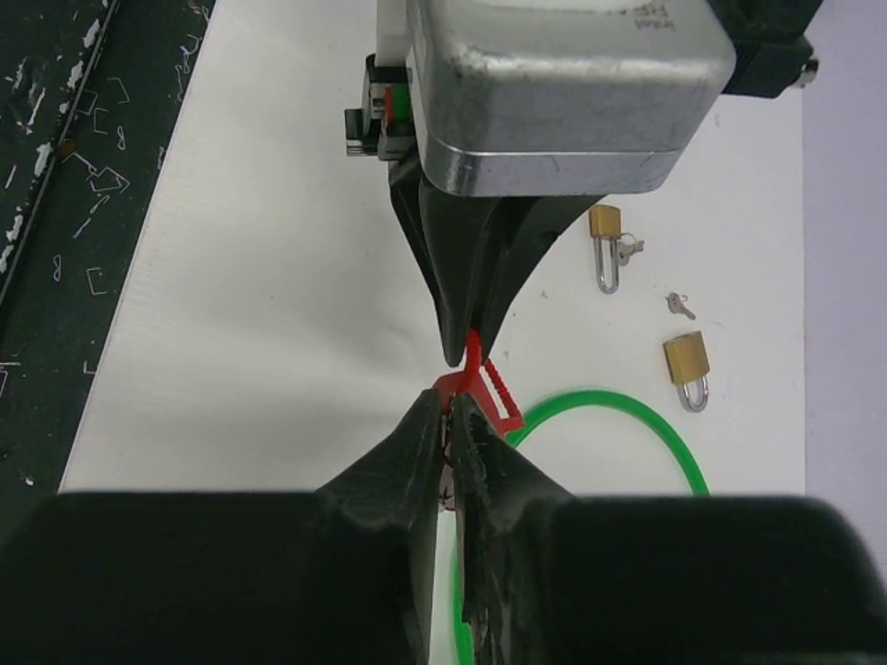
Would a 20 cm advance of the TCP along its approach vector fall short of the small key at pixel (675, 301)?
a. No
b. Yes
b

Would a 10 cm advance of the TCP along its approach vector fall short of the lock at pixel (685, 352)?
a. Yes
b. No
a

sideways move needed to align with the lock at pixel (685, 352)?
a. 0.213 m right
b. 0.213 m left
a

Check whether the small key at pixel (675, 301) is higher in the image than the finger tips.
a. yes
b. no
a

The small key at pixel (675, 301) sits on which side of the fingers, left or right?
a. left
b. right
b

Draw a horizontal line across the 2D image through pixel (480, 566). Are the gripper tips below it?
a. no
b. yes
a

